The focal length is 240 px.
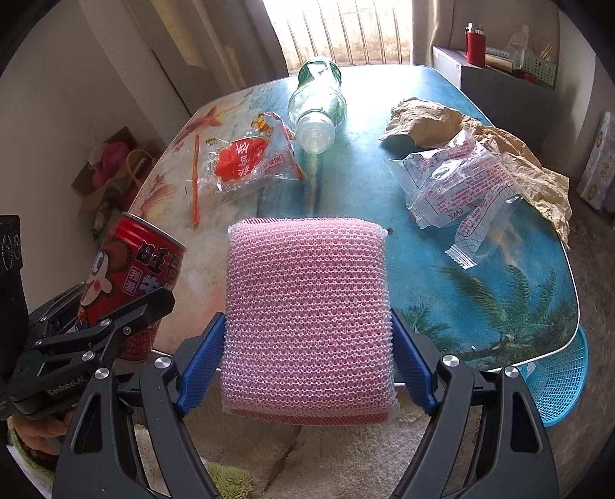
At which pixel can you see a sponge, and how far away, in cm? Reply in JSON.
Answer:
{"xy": [307, 314], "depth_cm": 10.0}

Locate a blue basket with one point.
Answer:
[557,384]

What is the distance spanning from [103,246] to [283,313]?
0.405ft

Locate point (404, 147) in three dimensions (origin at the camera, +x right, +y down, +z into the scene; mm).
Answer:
(113, -122, 232)

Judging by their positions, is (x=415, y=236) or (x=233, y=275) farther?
(x=415, y=236)

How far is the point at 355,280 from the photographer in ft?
0.341

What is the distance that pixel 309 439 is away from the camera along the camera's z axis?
14.3 centimetres

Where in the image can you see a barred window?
(346, 34)

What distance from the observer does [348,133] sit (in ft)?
0.877

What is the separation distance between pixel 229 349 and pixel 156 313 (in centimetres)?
6.0

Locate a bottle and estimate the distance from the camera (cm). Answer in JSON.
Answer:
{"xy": [318, 103], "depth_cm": 21.8}

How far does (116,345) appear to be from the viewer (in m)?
0.088

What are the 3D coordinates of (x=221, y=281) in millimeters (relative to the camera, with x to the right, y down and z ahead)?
(-76, 25, 205)

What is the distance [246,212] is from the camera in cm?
23.9

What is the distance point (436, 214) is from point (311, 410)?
164 mm

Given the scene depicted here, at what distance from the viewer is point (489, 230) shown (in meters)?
0.161

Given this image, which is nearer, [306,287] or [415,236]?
[306,287]

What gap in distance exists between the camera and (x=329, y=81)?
0.244 meters

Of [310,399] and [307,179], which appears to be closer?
[310,399]

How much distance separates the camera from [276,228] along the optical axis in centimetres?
12.1

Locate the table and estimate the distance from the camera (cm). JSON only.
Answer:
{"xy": [480, 307], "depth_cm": 13.8}

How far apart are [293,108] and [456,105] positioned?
26.0cm
